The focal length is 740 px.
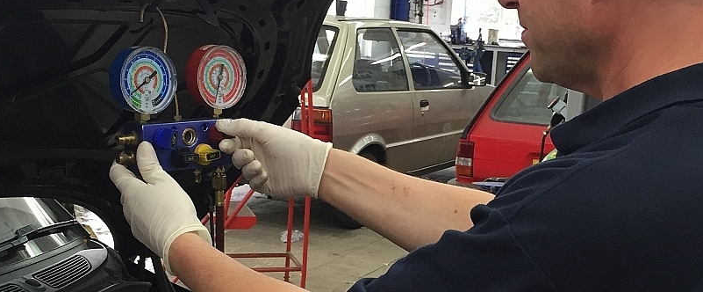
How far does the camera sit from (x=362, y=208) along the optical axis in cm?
165

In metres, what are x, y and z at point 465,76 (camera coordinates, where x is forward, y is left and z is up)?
(5.64, -0.86, 0.52)

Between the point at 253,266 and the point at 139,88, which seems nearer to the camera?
the point at 139,88

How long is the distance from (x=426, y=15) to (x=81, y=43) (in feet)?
31.4

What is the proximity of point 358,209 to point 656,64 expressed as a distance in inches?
32.7

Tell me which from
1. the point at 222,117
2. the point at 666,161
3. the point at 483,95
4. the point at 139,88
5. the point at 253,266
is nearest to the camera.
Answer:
the point at 666,161

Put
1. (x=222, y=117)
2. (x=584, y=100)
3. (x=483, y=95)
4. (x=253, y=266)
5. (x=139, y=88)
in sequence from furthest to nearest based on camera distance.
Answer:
(x=483, y=95) → (x=253, y=266) → (x=584, y=100) → (x=222, y=117) → (x=139, y=88)

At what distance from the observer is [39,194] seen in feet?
5.04

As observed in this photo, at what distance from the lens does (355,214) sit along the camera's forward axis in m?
1.67

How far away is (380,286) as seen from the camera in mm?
993

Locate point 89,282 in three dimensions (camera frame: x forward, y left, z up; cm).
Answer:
(165, 58, -30)

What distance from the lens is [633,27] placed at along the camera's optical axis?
957 millimetres

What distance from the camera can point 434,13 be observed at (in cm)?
1070

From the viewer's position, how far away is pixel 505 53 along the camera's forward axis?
30.9ft

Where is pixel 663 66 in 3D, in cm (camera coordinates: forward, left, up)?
(95, -40, 10)

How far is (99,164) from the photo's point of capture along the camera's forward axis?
5.25 feet

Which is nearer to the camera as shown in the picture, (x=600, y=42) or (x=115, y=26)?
(x=600, y=42)

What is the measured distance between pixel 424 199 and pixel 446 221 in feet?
0.23

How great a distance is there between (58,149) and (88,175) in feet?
0.32

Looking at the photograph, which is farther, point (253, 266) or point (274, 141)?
point (253, 266)

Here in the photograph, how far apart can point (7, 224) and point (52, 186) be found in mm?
386

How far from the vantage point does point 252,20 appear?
1632 millimetres

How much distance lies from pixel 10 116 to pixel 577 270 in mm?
1101
